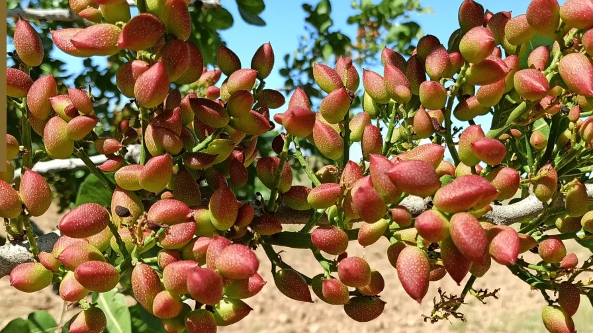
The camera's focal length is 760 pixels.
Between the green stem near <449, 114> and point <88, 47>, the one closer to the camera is point <88, 47>.
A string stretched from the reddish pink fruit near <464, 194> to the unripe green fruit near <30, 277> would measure 0.175m.
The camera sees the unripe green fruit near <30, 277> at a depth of 0.302m.
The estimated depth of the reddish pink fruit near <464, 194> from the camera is 0.262m.
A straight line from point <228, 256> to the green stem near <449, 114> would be 0.123m long.
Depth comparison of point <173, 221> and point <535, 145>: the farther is point <535, 145>.
